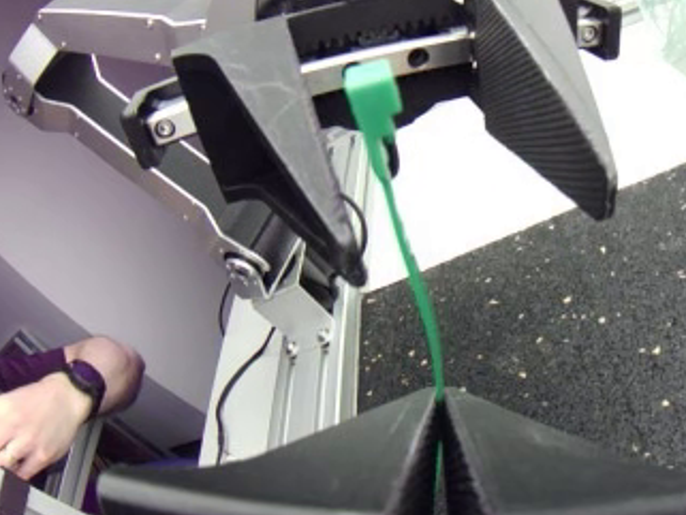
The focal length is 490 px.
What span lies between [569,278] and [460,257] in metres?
0.116

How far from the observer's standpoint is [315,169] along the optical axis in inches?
3.74

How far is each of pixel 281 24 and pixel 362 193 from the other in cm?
50.8

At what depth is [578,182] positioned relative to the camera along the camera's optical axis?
100mm

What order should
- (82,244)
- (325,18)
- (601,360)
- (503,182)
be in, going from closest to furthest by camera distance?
(325,18), (601,360), (503,182), (82,244)

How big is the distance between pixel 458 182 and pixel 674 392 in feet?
1.158

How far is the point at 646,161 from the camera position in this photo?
38.8cm

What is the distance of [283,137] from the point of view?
0.098 m

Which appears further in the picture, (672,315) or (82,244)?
(82,244)

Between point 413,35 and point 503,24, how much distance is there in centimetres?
3.5

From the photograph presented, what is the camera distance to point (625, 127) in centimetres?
43.5

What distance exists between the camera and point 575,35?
13.4 cm

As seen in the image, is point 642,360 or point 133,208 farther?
point 133,208

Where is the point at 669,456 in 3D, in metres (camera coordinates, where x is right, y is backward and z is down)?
(0.186, -0.219, 0.119)

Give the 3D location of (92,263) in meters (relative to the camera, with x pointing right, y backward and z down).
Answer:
(-0.805, -1.406, 0.015)

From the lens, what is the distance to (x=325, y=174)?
0.310 feet

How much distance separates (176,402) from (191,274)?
1.561ft

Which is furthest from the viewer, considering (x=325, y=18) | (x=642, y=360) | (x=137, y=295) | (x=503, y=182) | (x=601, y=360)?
(x=137, y=295)

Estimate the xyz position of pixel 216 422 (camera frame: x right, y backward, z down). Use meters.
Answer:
(-0.147, -0.512, 0.180)

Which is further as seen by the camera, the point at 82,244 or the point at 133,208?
the point at 133,208

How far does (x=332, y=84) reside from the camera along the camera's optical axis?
0.440ft

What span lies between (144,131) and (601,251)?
1.113 feet

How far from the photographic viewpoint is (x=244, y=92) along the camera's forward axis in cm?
10.3
